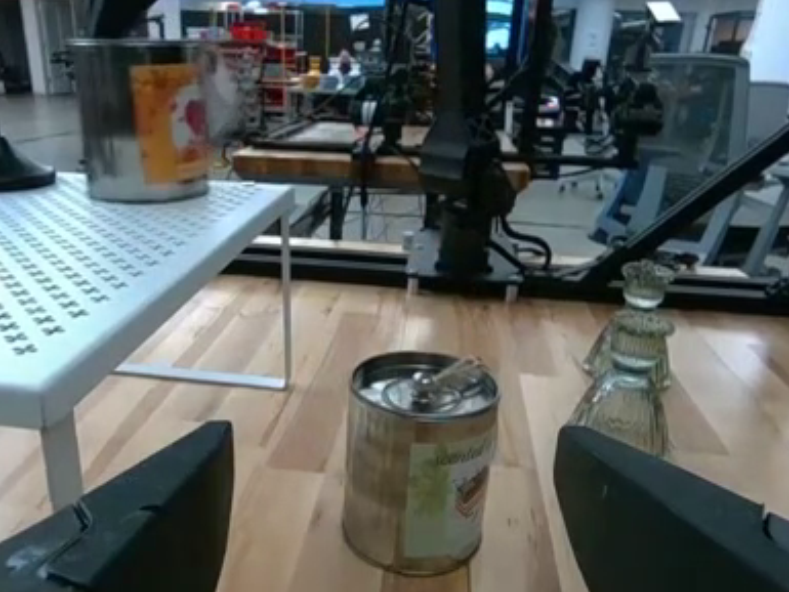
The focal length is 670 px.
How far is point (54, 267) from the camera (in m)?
0.29
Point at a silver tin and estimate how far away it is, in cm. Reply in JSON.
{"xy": [423, 463], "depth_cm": 30.7}
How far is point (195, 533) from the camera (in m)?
0.09
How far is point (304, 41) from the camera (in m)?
3.19
